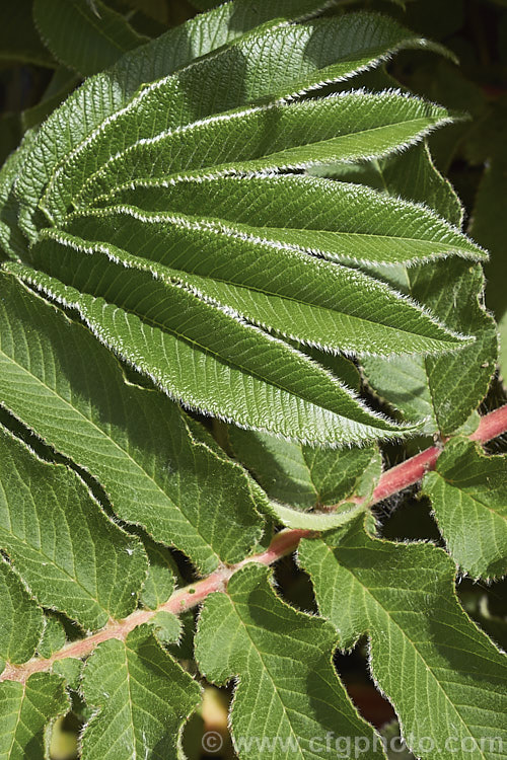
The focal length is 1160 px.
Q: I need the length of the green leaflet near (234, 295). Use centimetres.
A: About 10.3cm, I think.
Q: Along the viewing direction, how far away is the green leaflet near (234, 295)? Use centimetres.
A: The green leaflet near (234, 295) sits about 25.6cm away.
